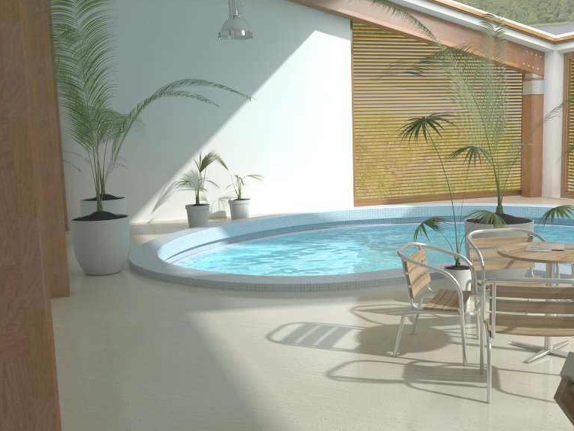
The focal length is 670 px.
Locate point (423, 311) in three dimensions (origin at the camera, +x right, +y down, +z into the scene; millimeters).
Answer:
(920, 646, 4463)

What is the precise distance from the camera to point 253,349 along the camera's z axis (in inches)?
191

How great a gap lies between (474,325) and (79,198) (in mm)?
8329

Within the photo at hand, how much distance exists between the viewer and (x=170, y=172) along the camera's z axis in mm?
12163

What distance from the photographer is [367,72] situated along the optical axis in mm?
13627

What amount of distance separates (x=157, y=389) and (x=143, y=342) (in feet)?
3.30

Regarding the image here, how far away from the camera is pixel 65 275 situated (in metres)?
6.67

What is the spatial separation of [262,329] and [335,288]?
141 cm

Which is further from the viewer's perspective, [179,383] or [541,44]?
[541,44]

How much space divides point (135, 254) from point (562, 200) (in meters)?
9.21

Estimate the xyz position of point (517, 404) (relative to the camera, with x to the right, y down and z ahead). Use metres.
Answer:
(1.31, 1.07, 3.74)

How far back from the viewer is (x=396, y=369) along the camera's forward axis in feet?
14.3

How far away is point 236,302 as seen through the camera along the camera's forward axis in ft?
20.5

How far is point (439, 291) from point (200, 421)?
2.10 m

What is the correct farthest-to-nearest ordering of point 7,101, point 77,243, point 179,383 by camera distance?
point 77,243 > point 179,383 > point 7,101

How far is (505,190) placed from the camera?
49.3 ft

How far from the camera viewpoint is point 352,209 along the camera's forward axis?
41.3 feet

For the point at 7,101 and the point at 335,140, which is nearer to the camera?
the point at 7,101

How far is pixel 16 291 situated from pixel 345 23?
11891mm

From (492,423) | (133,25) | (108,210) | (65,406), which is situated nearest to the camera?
(492,423)

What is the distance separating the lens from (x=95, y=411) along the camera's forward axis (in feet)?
12.7

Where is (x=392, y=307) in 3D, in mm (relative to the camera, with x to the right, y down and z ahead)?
(935, 815, 5862)

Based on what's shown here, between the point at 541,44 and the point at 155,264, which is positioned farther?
the point at 541,44
